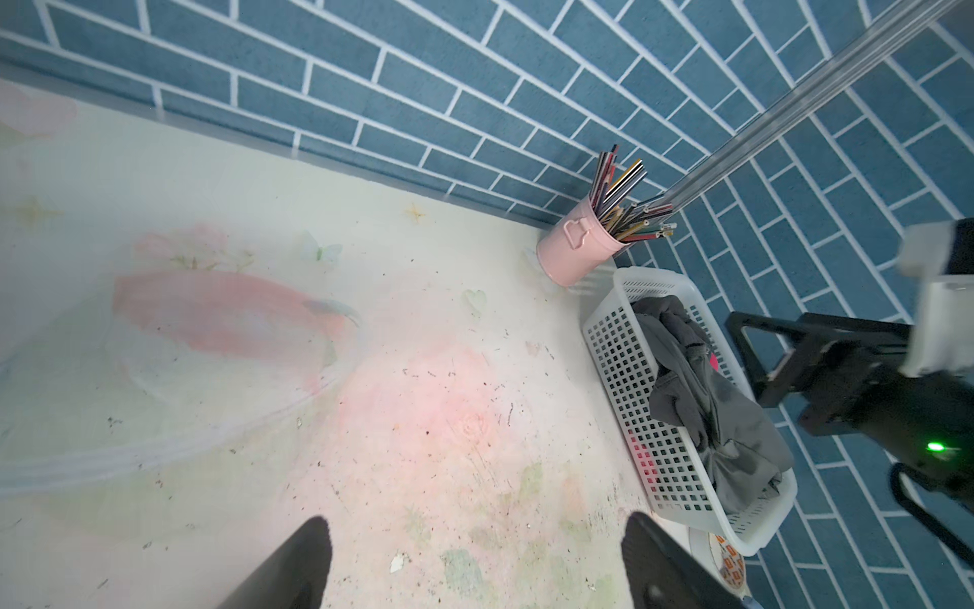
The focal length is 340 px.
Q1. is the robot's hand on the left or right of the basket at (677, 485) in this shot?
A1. left

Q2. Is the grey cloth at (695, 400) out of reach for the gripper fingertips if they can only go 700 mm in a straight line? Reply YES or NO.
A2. NO

